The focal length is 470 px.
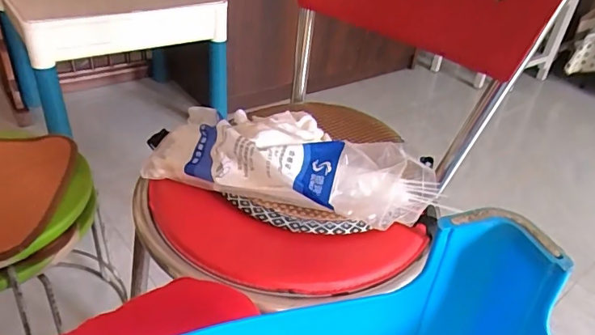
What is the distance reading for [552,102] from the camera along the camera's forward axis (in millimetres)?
2104

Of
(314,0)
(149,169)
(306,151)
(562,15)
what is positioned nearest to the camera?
(306,151)

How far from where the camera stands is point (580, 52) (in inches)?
81.45

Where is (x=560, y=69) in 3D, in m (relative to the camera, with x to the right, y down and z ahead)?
(1.246, -0.461, 2.214)

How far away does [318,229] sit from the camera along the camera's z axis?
0.54 meters

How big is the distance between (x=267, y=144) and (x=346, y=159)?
92mm

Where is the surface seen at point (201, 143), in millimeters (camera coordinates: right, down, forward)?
(-116, -29, 564)

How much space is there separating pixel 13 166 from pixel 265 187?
41.4 cm

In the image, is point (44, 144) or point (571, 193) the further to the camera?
point (571, 193)

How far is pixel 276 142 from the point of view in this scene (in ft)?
1.77

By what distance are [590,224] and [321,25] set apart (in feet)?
3.30

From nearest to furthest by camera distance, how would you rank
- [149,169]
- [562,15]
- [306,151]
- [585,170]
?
[306,151] < [149,169] < [585,170] < [562,15]

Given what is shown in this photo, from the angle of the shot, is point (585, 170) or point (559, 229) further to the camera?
point (585, 170)

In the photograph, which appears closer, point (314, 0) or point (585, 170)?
point (314, 0)

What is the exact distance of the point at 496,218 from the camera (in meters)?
0.24

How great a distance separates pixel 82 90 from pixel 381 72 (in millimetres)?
1179

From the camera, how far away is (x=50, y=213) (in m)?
0.64

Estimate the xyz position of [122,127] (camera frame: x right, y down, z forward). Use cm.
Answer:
(-57.6, -13.2, 153.9)

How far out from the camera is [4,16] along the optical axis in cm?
128.1

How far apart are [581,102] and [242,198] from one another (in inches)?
75.76

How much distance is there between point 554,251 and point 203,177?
0.41 metres

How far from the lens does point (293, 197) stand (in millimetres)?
544

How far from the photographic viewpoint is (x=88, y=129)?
1.52 m
